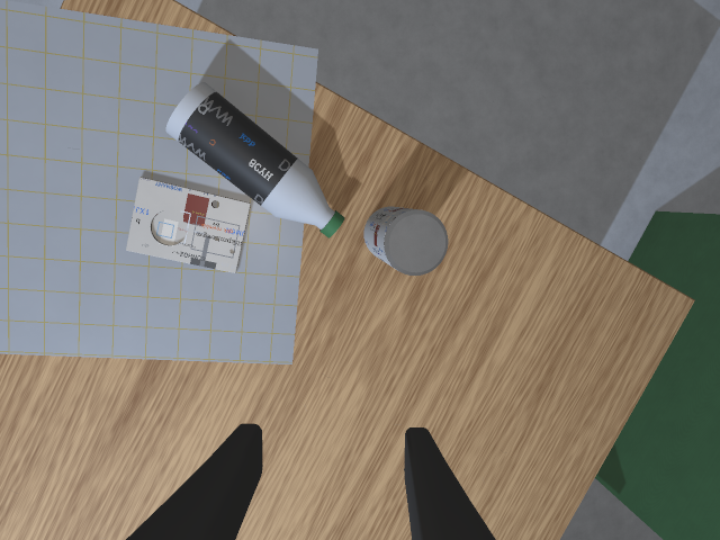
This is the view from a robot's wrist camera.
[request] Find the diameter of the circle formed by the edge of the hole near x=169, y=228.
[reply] Around 0.040 m
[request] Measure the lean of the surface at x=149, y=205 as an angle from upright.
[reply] Around 90 deg
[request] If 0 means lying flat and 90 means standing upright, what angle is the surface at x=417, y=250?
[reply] Around 0 deg
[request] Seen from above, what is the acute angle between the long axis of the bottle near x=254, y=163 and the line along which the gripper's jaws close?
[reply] Around 38 deg
